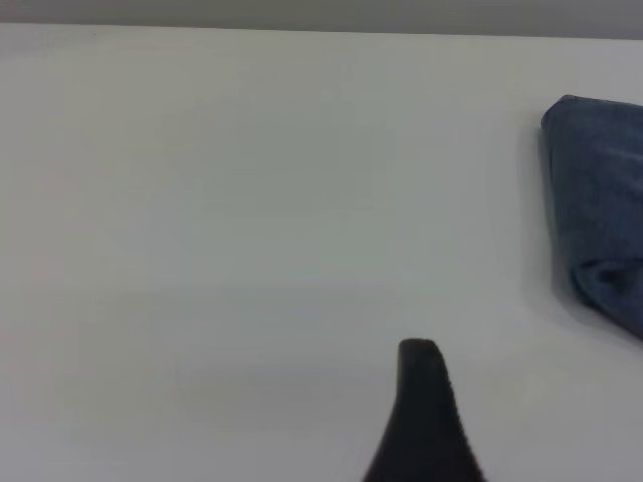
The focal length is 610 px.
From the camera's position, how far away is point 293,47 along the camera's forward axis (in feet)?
2.266

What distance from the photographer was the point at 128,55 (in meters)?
0.663

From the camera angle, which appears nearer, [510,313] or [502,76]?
[510,313]

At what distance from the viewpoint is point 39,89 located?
2.037 ft

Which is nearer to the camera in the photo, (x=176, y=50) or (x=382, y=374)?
(x=382, y=374)

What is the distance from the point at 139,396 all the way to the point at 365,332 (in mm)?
172

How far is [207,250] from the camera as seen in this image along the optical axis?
51.5cm

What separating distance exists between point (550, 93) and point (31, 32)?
1.851 ft

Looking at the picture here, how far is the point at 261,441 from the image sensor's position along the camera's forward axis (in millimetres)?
425

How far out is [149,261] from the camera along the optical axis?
0.505m

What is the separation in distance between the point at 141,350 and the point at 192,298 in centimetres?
5.6

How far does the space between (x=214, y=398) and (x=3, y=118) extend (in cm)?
35.9

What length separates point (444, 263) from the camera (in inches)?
20.56

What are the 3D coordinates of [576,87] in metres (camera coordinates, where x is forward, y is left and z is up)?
(0.675, -0.270, 0.175)

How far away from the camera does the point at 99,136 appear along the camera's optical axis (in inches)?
23.16

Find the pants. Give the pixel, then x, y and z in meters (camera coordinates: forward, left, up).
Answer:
(604, 201), at (0.532, -0.237, 0.040)

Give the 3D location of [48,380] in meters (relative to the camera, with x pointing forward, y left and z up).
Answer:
(0.444, 0.199, -0.094)

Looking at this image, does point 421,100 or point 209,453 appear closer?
point 209,453
